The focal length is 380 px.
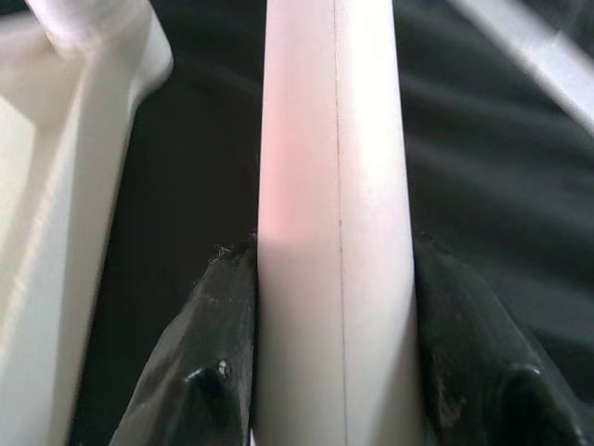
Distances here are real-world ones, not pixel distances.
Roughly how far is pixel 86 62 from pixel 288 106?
13.1cm

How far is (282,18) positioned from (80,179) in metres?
0.101

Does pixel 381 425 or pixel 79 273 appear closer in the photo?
pixel 381 425

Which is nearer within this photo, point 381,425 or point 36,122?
point 381,425

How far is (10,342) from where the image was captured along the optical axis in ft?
0.368

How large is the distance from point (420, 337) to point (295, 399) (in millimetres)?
26

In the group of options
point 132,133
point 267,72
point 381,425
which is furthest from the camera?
point 132,133

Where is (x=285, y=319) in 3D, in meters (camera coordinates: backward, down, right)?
(-0.072, 0.020, -0.002)

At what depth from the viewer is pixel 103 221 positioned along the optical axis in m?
0.142

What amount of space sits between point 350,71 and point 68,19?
144 mm

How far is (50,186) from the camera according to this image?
5.42 inches

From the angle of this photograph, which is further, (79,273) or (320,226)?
(79,273)

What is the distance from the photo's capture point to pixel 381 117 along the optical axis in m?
0.086

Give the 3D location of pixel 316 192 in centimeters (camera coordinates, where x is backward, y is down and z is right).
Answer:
(-7.7, -0.5, 0.4)

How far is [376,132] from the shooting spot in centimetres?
8.3

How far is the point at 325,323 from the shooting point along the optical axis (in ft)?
0.225

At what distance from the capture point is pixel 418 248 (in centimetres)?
8.0

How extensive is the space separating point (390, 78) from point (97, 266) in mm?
114

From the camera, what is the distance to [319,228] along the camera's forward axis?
74 mm

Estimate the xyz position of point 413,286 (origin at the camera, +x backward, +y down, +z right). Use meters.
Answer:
(-0.074, 0.014, 0.023)

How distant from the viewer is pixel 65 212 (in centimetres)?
13.7

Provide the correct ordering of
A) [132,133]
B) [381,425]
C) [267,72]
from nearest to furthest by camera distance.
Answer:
[381,425]
[267,72]
[132,133]
